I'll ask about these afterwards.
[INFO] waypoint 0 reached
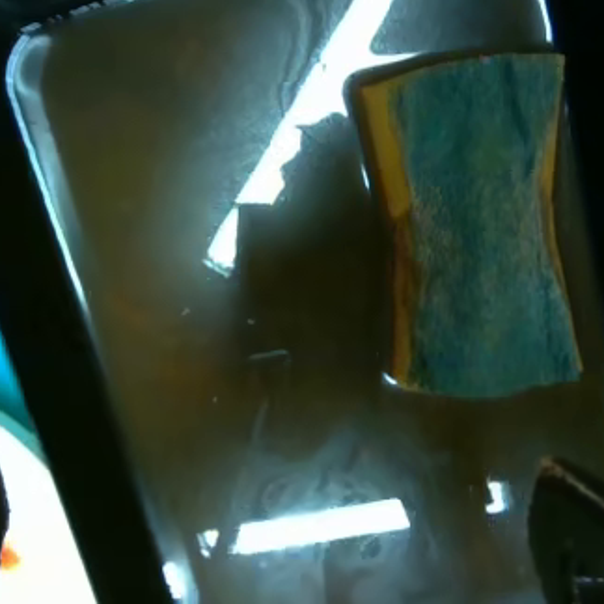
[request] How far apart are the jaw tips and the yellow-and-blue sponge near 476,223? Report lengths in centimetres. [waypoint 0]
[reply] 10.4
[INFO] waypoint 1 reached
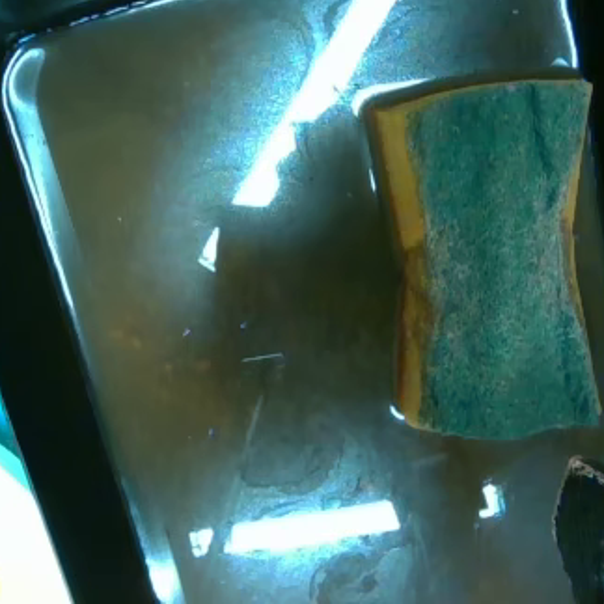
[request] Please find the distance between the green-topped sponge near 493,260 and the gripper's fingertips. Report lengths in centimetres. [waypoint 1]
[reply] 9.5
